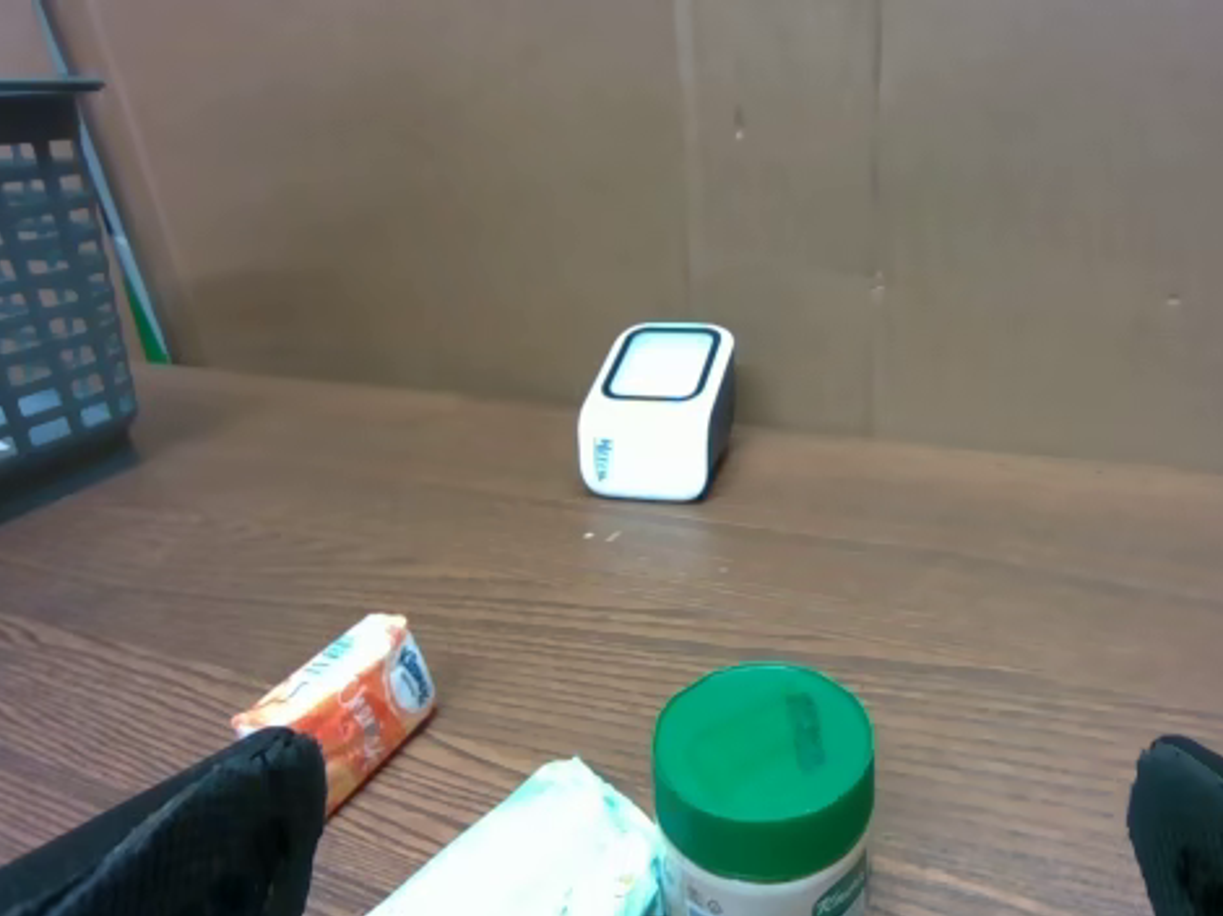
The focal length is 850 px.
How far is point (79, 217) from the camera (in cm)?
59.3
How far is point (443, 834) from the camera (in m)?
0.325
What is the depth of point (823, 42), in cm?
55.6
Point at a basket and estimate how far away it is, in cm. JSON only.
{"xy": [19, 373], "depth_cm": 57.5}
